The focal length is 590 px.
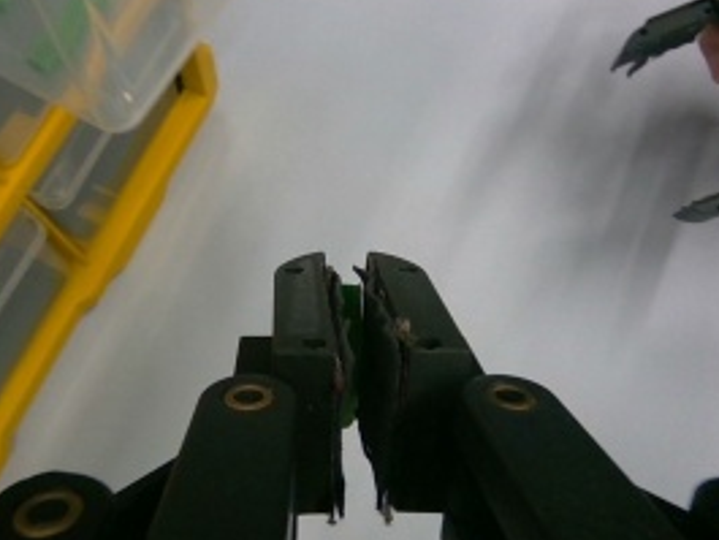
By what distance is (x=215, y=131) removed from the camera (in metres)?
0.368

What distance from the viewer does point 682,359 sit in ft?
1.167

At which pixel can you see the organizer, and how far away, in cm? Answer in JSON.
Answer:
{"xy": [6, 394], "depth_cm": 28.0}

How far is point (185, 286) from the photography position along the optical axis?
0.333m

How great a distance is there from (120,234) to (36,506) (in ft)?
0.919

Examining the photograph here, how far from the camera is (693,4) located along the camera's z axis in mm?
290

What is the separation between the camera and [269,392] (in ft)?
0.241

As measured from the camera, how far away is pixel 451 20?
414mm

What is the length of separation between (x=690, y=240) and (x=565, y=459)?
1.194ft

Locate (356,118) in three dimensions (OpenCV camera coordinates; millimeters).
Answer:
(-3, -97, 382)

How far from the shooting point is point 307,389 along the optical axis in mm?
80

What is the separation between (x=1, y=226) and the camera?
21.8 cm

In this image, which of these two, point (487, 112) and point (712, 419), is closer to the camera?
point (712, 419)

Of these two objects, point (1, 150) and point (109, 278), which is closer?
point (1, 150)

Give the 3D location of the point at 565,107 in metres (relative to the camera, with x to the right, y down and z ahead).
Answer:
(0.132, -0.105, 0.401)

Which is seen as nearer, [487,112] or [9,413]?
[9,413]

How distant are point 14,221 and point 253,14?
0.241 m

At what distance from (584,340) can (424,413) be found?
0.296 metres
